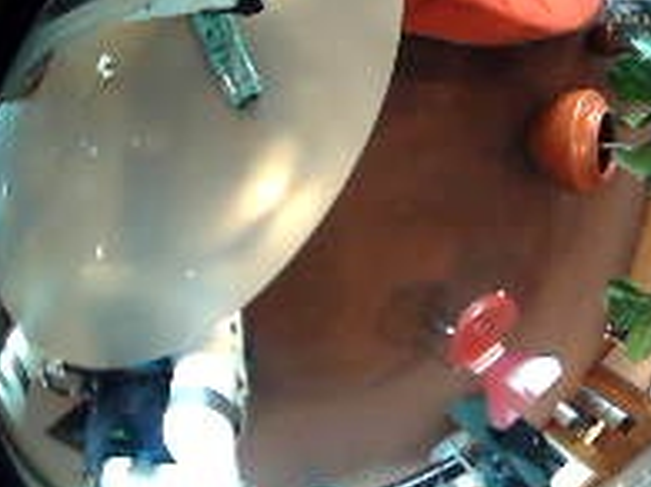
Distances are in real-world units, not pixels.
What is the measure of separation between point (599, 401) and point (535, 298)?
5883 millimetres

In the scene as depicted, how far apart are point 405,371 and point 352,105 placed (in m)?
1.686

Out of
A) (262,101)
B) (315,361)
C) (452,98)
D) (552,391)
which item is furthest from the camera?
(552,391)

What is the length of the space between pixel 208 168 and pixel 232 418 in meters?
0.310

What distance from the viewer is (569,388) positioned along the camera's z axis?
3.130 m

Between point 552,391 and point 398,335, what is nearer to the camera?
point 398,335

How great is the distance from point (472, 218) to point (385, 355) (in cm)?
100.0

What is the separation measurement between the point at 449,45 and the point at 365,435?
2.625 meters

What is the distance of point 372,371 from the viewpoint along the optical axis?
1.453 meters

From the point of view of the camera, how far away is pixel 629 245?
2083mm

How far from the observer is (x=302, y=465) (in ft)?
5.264

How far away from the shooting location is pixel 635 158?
306 mm

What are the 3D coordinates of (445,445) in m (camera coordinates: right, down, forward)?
(1.167, 2.323, 2.082)

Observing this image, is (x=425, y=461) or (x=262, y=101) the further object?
(x=425, y=461)

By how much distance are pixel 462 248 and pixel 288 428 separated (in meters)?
1.618

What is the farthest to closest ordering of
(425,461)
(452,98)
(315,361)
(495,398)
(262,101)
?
(425,461) → (315,361) → (452,98) → (495,398) → (262,101)

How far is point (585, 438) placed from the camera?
2669mm

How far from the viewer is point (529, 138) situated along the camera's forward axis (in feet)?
3.553

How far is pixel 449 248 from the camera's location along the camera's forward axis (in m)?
1.301

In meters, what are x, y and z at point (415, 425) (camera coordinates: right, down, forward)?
(0.674, 1.613, 1.778)

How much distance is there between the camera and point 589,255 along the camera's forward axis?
1.755 metres

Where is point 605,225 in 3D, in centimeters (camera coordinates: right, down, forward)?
(318.0, -29.5, 168.7)

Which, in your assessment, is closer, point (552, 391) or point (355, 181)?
point (355, 181)
